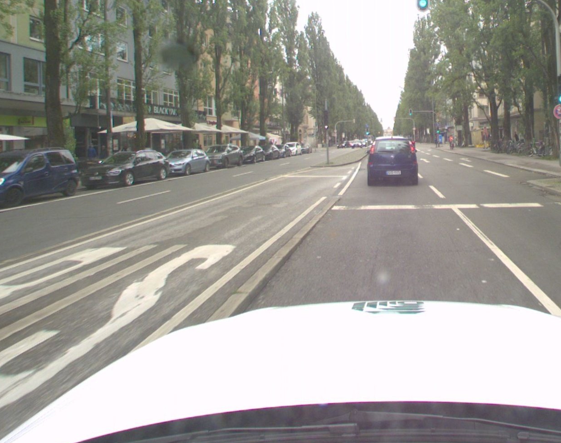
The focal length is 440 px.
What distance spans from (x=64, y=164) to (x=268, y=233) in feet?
41.4

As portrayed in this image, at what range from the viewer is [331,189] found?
1363 cm

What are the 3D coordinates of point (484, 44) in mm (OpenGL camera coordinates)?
(15382, 13031, -29400)

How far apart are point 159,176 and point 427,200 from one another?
50.7ft

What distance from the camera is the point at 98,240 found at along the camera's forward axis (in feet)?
25.1

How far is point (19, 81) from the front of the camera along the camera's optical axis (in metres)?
29.2

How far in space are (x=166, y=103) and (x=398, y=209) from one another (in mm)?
40911

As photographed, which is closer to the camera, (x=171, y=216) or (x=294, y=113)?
(x=171, y=216)

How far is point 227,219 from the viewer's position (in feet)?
29.1

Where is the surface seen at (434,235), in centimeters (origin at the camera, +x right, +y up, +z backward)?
(241, -25, -666)

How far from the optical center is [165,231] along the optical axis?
8.04 metres

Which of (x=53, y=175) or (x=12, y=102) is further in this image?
(x=12, y=102)

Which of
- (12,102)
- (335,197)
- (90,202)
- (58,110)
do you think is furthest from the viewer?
(12,102)

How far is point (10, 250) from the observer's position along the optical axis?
27.0 feet

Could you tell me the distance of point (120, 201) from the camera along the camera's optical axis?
46.2 feet

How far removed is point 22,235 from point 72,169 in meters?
8.64

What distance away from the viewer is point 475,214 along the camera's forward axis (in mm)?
7957

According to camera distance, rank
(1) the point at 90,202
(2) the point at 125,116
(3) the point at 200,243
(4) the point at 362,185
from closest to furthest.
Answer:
(3) the point at 200,243, (4) the point at 362,185, (1) the point at 90,202, (2) the point at 125,116

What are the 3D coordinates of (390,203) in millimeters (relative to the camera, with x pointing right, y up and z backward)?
(2596, 382, -10072)

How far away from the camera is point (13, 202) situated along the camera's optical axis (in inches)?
592

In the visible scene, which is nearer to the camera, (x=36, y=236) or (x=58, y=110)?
(x=36, y=236)

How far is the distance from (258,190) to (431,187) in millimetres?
5237

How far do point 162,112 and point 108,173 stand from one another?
80.0 feet
